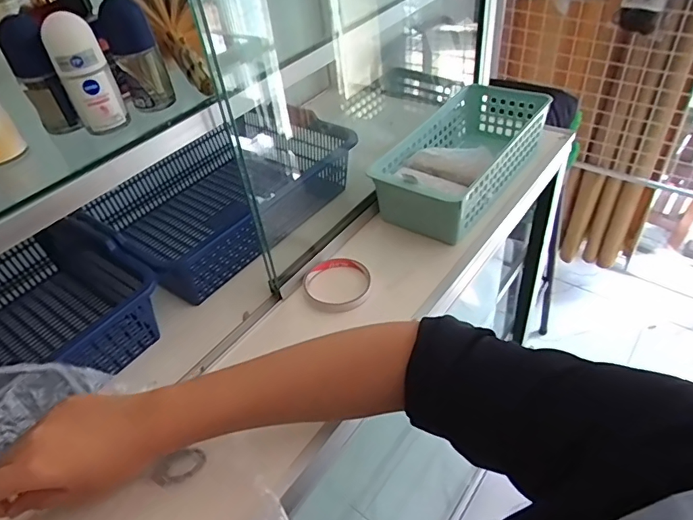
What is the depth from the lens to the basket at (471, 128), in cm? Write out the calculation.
Opposite edges: (518, 90), (399, 227)
Actual size across the line of sight ≈ 26.3 cm
Apparent size = √((518 − 399)² + (227 − 90)²) = 181 px
Focal length ≈ 490 px
Distance = focal length × actual size ÷ apparent size = 490 × 26.3 ÷ 181 = 71.2 cm
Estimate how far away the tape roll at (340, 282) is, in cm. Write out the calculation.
Opposite edges: (303, 284), (371, 284)
Actual size across the line of sight ≈ 8.3 cm
Apparent size = 371 − 303 = 68 px
Distance = focal length × actual size ÷ apparent size = 490 × 8.3 ÷ 68 = 59.8 cm
